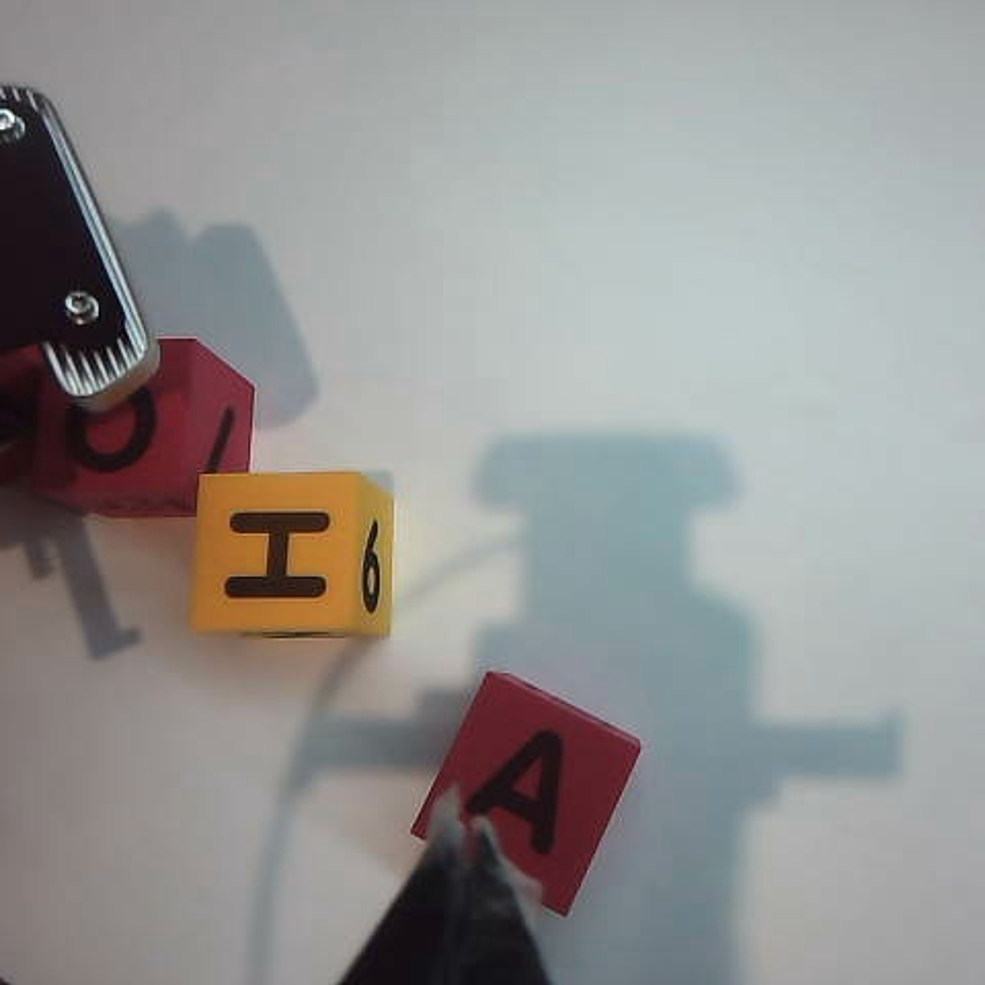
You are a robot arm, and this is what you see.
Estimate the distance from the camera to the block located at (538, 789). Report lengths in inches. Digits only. 10.6
